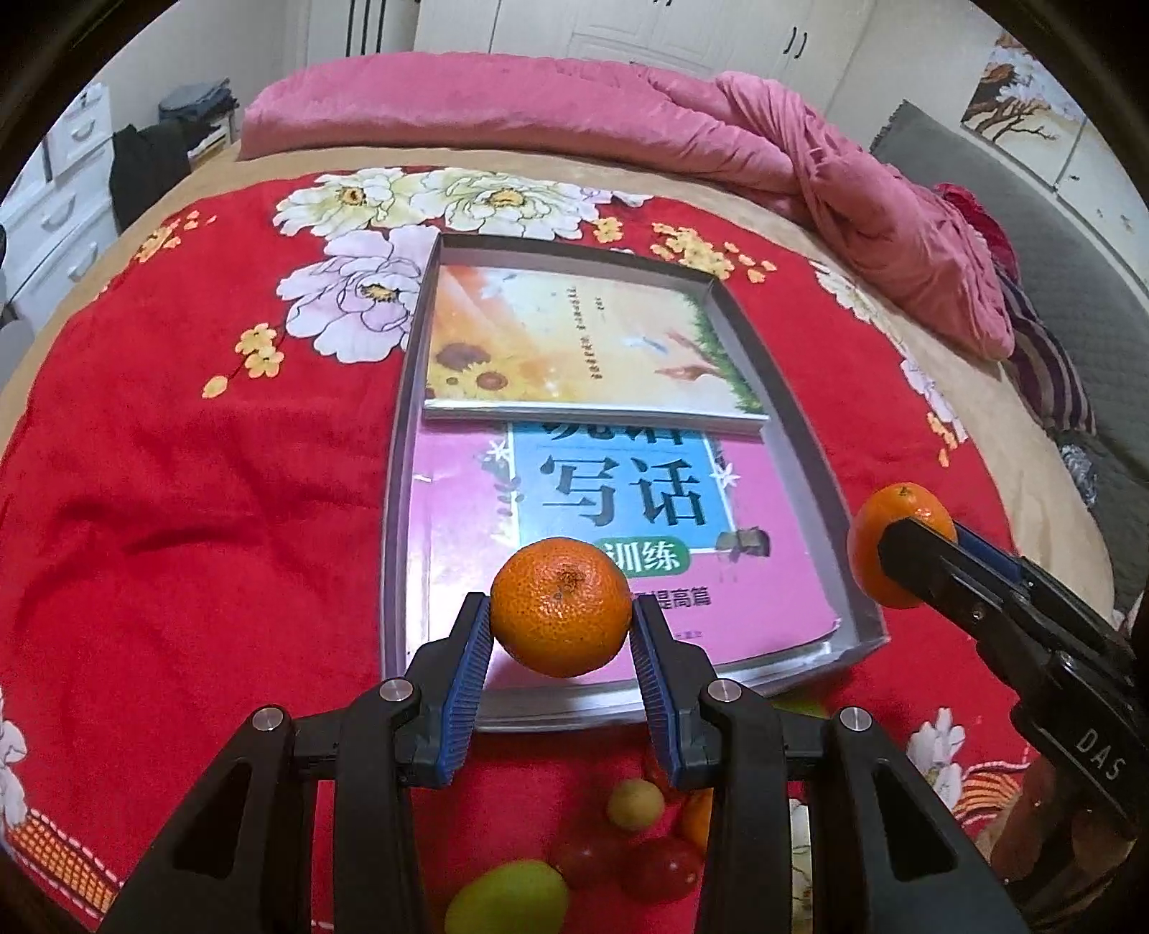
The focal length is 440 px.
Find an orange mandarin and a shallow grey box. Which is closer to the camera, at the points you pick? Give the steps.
Orange mandarin: pixel (562, 608), depth ≈ 10.6 cm
Shallow grey box: pixel (393, 504), depth ≈ 16.4 cm
Depths: 10.6 < 16.4
Closer: orange mandarin
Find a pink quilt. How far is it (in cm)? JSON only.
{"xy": [647, 123], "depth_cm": 48.9}
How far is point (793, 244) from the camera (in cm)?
51.1
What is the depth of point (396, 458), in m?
0.17
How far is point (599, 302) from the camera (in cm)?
28.9
